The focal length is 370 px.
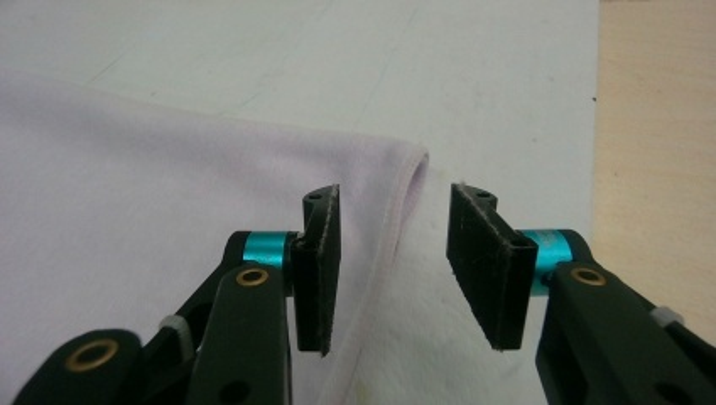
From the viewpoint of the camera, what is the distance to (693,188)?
0.19m

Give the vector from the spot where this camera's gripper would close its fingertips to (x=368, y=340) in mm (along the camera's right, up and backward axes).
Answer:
(-4, -46, -27)

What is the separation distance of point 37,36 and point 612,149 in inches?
17.68

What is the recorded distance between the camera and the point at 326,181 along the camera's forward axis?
187 millimetres

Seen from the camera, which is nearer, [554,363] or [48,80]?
[554,363]

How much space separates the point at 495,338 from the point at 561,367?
0.01 m

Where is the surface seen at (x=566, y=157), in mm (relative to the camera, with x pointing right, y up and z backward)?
(104, 22, -182)

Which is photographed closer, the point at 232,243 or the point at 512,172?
the point at 232,243

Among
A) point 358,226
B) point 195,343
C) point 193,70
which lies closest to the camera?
point 195,343

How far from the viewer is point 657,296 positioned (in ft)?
0.52

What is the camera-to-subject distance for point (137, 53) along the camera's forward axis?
0.925 feet

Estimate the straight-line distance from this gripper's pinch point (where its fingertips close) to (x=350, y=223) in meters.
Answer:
0.06

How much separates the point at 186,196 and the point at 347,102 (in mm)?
106

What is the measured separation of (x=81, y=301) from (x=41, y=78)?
21.1 cm

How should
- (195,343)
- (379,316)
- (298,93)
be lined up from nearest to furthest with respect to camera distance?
1. (195,343)
2. (379,316)
3. (298,93)

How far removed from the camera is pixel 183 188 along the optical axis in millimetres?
194

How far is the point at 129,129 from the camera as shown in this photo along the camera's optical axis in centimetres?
22.9

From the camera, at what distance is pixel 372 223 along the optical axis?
0.553 ft

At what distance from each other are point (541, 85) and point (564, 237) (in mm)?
167

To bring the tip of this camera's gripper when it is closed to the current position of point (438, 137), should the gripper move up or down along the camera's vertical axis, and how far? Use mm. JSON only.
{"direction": "up", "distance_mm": 41}

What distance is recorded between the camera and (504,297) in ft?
0.24

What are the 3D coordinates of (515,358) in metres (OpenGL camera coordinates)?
(0.057, -0.056, -0.131)

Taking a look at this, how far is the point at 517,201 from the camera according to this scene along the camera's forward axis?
170mm

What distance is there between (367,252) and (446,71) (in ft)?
0.44

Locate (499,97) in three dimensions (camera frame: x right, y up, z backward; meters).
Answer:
(0.082, 0.061, -0.212)

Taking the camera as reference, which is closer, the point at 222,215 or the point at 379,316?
the point at 379,316

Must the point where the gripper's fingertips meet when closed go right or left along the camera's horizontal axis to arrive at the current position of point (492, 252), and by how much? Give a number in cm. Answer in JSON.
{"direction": "right", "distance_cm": 2.0}
